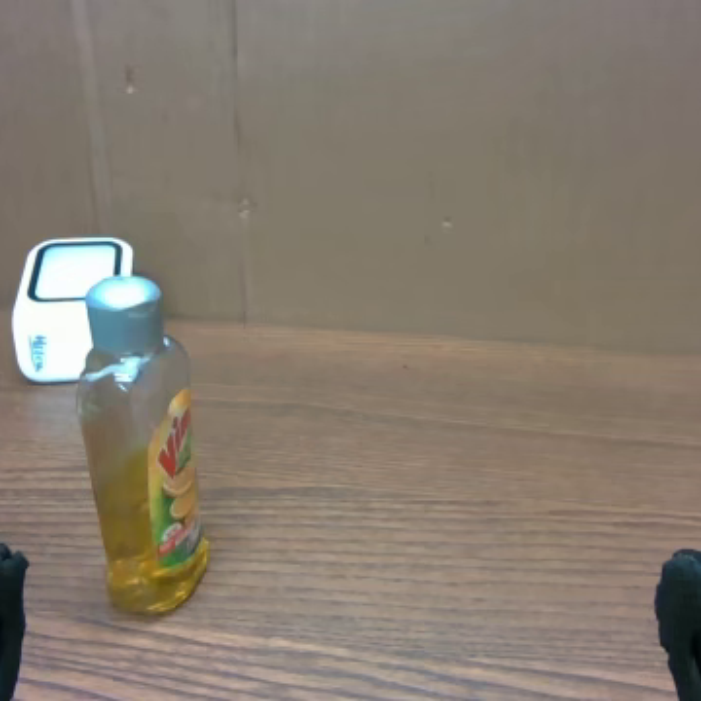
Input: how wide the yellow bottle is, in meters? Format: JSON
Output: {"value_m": 0.047}
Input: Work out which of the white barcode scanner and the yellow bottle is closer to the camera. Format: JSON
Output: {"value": "yellow bottle"}
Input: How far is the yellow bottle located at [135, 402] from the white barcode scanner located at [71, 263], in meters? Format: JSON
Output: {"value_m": 0.328}
